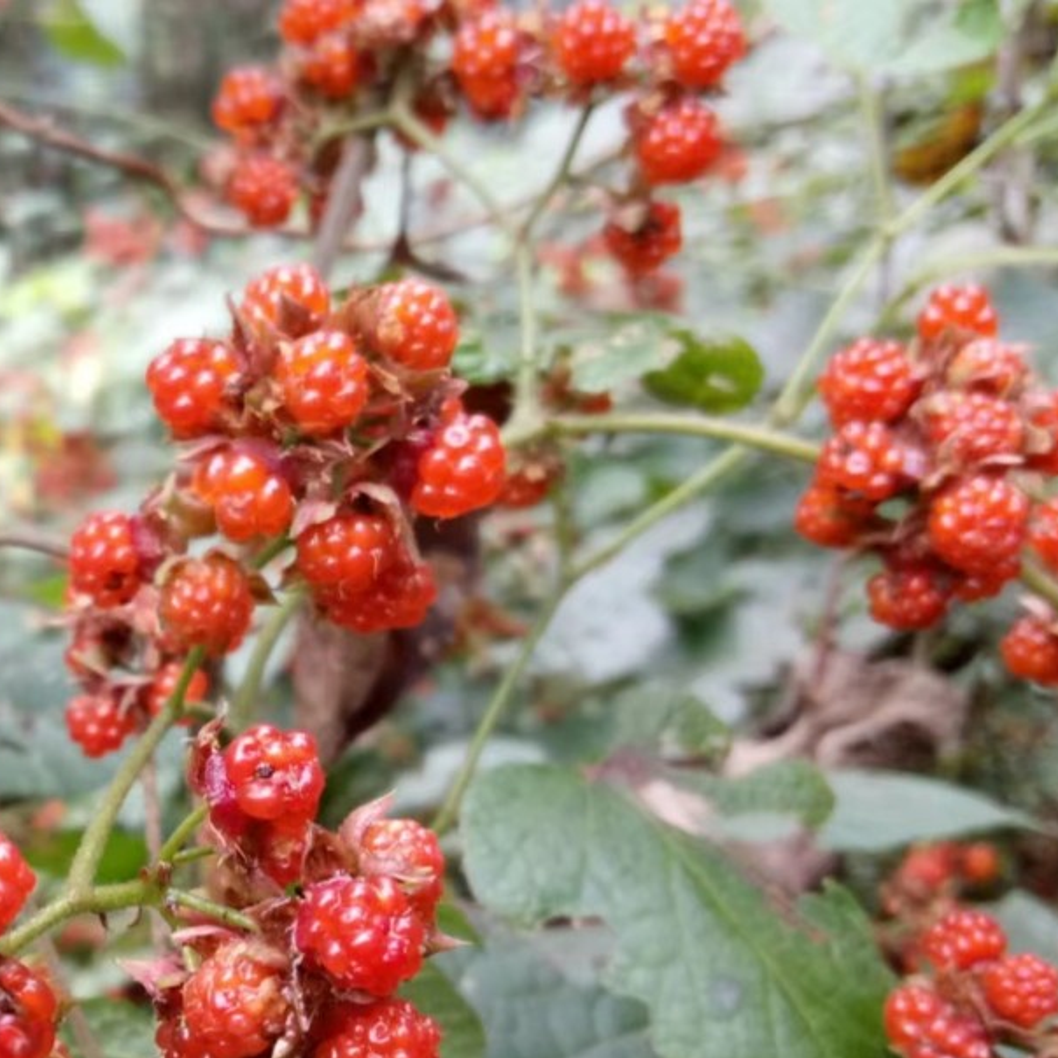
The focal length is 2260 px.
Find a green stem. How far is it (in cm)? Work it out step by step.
Pixel: (126, 783)
Edges: (67, 892), (200, 648)
Apparent span = √((200 − 67)² + (892 − 648)²) = 278 px
Real span ≈ 2.8 cm
Depth = focal length × real span / apparent span = 2260 × 2.8 / 278 = 22.8 cm
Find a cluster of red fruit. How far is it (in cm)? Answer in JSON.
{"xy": [302, 934], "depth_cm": 20.7}
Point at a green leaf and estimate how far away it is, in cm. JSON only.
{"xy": [696, 960], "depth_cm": 27.0}
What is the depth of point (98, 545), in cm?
25.0
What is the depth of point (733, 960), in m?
0.270
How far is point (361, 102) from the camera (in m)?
0.327
